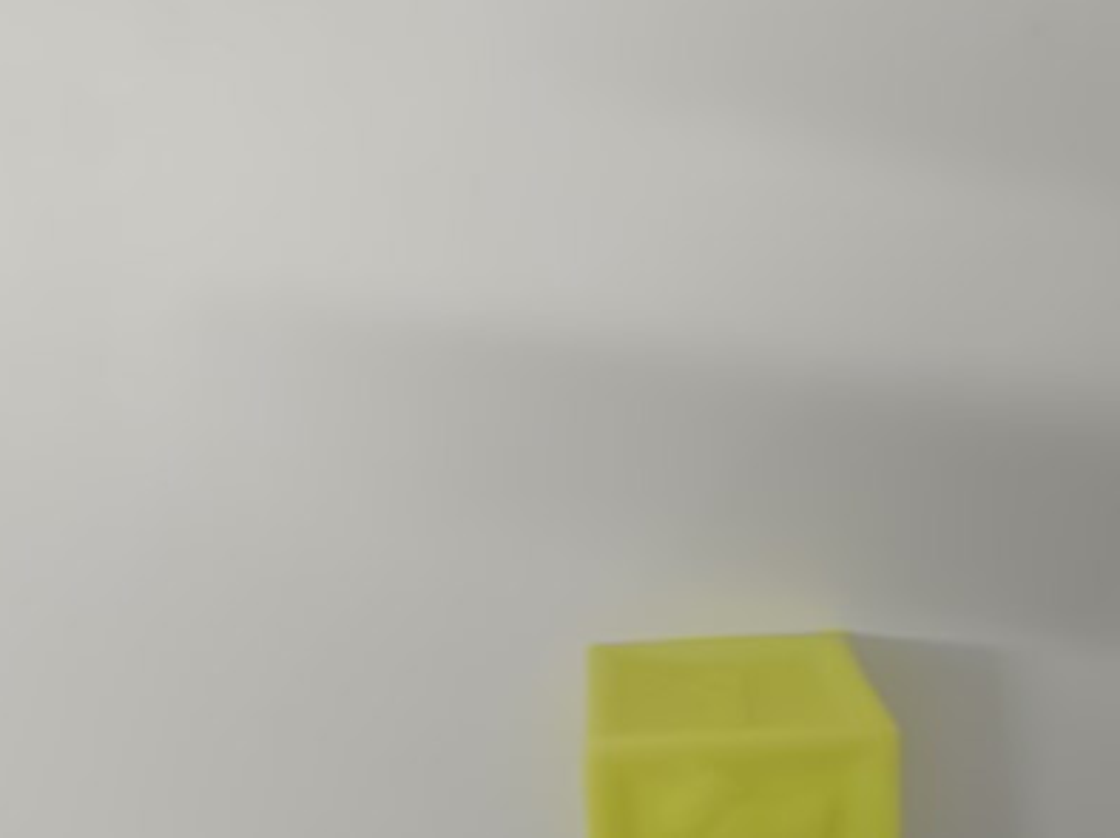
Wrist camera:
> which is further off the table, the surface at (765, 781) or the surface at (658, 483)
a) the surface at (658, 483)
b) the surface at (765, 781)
b)
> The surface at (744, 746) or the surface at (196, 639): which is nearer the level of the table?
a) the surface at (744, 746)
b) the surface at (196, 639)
b)
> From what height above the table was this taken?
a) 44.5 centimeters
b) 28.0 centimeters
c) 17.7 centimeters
b)
